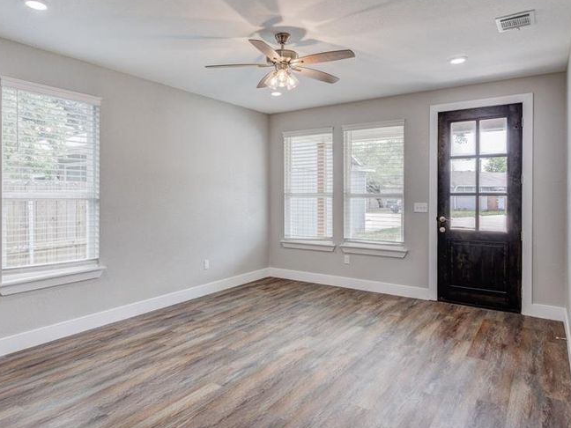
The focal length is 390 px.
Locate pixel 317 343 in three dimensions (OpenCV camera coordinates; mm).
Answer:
(285, 1175, 3613)

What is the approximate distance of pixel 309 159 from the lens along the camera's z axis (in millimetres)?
6036

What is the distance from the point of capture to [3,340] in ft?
10.8

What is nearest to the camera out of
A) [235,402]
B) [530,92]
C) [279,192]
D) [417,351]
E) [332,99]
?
[235,402]

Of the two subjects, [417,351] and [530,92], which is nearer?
[417,351]

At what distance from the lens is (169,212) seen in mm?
4724

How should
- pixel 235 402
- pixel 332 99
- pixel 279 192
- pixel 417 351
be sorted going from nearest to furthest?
pixel 235 402, pixel 417 351, pixel 332 99, pixel 279 192

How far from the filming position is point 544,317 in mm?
4381

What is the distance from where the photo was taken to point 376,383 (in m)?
2.90

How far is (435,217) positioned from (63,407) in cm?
430

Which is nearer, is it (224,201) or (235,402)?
(235,402)

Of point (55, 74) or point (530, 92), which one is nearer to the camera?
point (55, 74)

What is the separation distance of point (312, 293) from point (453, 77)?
125 inches

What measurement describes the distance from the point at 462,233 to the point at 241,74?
323 centimetres

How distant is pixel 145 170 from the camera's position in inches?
174

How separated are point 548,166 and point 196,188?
411 cm

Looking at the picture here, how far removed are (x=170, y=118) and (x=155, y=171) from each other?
697 millimetres

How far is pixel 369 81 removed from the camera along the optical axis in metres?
4.49

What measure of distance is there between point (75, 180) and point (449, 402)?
3.71m

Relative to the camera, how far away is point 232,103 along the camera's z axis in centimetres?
554

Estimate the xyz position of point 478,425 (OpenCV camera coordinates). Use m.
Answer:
(1.14, 1.25, 2.41)

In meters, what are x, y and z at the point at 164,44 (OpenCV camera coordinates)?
(-1.07, -1.49, 3.31)

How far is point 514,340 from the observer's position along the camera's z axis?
373 cm
